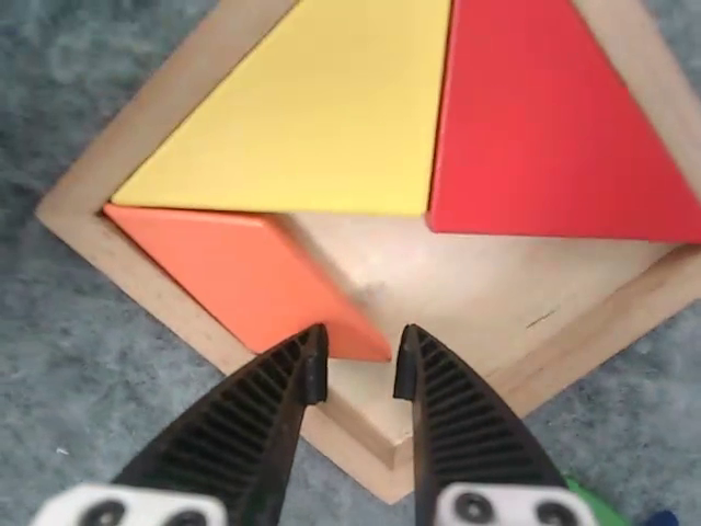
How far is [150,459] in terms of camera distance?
0.269ft

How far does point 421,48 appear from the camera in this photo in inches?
4.12

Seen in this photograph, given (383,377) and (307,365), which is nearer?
(307,365)

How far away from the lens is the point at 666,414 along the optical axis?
0.149 metres

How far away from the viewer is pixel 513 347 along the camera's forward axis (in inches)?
5.39

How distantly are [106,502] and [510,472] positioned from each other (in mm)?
63

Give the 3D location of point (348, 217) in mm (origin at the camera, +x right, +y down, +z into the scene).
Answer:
(1, -10, 124)

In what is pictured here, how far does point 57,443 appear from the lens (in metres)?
0.146

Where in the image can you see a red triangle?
[537,122]

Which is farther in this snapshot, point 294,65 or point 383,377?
point 383,377

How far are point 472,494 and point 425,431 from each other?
0.68 inches

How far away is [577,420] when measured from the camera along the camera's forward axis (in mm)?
149

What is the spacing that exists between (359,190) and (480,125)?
3.0 centimetres

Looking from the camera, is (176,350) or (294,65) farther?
(176,350)

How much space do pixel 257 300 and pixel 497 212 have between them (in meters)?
0.062

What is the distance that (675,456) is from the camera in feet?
0.511

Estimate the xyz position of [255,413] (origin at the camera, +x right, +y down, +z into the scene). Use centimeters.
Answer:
(-1.7, 3.0, 9.5)

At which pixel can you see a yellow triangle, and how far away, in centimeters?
[319, 122], 10.9 centimeters

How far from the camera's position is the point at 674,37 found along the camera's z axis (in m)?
0.112
